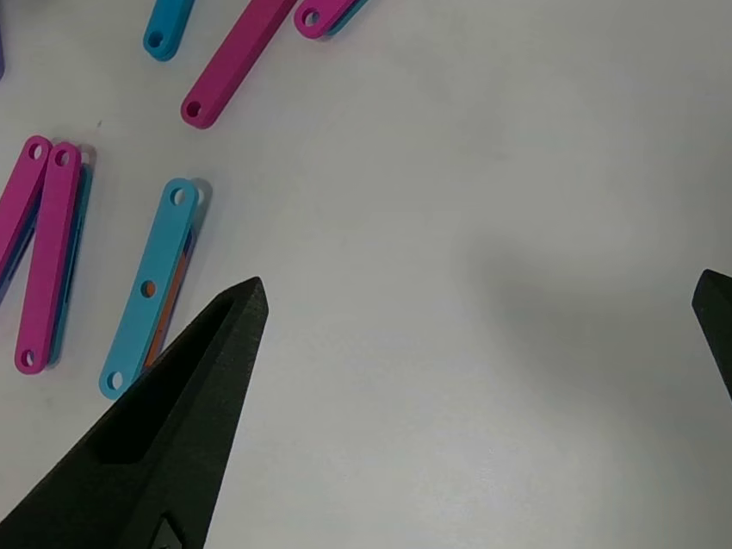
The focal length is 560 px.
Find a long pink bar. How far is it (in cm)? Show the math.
Location: (64, 165)
Edges: (30, 373), (67, 143)
Size in pixels = √((67 - 30)² + (373 - 143)²) = 233 px
Real size ≈ 12.8 cm
Distance = focal length × real size / size in pixels = 560 × 12.8 / 233 = 30.8 cm
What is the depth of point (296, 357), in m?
0.275
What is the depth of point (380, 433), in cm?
26.0
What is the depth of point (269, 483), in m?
0.272
